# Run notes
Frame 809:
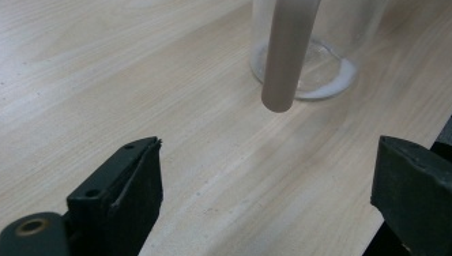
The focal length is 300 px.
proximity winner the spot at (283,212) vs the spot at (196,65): the spot at (283,212)
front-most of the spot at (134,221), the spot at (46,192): the spot at (134,221)
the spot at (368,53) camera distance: 234 mm
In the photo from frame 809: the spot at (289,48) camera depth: 134 mm
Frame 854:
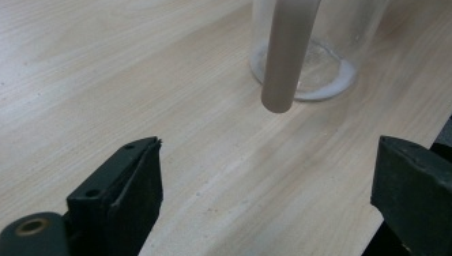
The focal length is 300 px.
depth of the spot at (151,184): 91 mm
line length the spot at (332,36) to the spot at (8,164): 194 mm
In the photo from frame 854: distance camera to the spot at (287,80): 147 mm
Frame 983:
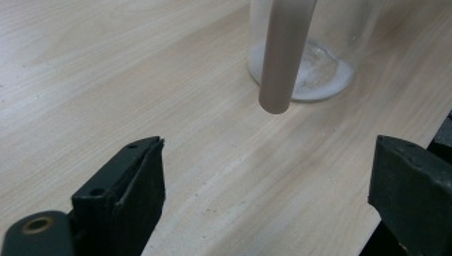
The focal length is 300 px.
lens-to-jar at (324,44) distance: 167 mm
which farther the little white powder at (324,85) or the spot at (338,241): the little white powder at (324,85)
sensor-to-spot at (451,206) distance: 61 mm
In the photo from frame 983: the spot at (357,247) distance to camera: 141 mm
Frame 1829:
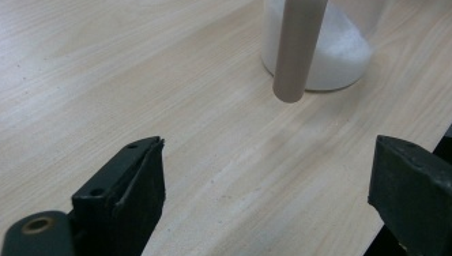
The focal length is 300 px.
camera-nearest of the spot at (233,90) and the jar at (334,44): the jar at (334,44)
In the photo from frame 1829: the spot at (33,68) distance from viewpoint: 225 mm
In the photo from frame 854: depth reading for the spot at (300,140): 181 mm
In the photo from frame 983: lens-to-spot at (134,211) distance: 76 mm
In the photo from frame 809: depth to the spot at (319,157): 172 mm
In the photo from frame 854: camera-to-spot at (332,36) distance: 163 mm
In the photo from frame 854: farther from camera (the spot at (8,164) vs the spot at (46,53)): the spot at (46,53)
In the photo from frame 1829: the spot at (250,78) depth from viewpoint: 214 mm
